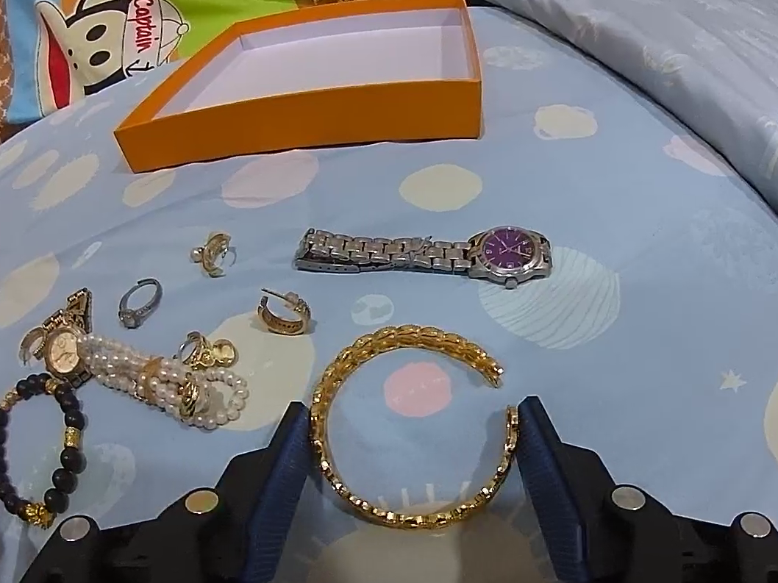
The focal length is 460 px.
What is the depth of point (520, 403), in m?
0.115
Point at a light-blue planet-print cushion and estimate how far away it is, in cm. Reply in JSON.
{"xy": [671, 262], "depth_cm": 15.4}
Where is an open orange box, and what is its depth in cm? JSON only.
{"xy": [303, 115], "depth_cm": 20.5}
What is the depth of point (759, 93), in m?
0.184
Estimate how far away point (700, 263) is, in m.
0.153
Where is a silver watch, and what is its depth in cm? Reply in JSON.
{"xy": [428, 251], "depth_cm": 16.2}
